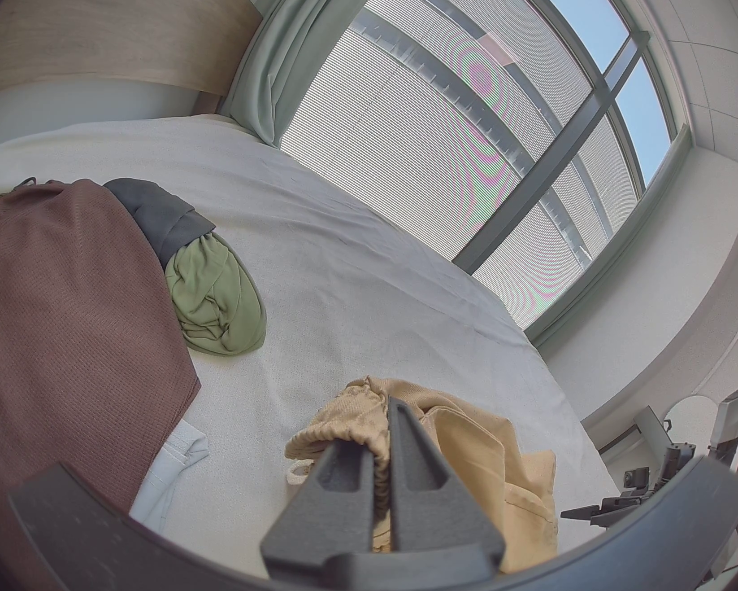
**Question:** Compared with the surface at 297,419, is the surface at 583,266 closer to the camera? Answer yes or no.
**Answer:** no

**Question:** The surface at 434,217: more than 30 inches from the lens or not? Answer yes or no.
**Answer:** yes

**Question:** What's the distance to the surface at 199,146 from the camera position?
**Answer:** 17.1 inches

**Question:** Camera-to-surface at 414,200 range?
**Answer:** 48.5 inches

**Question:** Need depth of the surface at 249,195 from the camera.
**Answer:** 16.7 inches

